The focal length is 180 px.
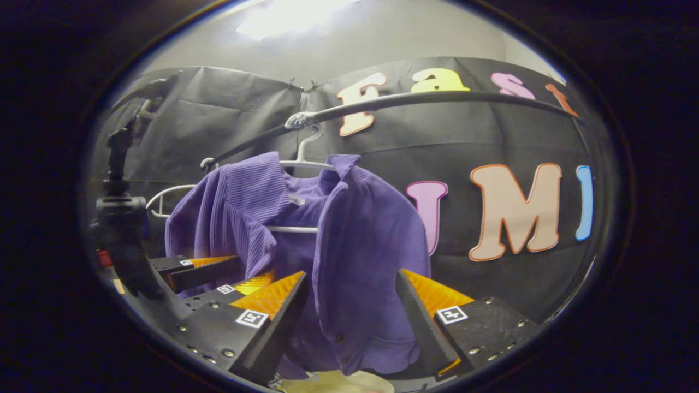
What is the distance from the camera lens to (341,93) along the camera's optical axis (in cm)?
74.2

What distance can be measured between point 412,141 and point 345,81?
0.637 metres

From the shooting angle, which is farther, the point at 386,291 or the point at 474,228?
the point at 474,228

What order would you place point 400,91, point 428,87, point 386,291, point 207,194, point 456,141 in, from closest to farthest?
point 207,194
point 386,291
point 456,141
point 428,87
point 400,91

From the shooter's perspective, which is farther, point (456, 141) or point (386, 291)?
point (456, 141)

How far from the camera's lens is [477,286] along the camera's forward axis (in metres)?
0.355

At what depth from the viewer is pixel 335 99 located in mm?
757

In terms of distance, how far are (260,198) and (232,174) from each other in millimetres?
55

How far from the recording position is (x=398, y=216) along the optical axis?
252 mm

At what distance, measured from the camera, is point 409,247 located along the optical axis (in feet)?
0.816

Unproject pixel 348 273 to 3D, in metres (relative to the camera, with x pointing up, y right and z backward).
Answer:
(-0.111, -0.004, -0.217)

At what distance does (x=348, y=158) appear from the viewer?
0.669 feet

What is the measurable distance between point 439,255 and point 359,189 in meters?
0.388

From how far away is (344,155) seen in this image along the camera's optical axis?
215 mm

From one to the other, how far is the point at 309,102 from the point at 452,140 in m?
0.830

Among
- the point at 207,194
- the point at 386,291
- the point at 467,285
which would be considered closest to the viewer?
the point at 207,194

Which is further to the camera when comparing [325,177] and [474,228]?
[474,228]

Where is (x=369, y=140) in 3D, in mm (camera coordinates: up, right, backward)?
(256, 69, -611)

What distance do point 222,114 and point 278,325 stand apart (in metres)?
0.830

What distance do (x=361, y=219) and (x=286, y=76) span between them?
4.154 feet

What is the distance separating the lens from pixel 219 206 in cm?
17.0

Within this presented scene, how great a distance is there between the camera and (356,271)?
223 mm

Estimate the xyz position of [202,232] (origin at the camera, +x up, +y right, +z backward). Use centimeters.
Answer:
(-4.6, -19.1, -16.0)
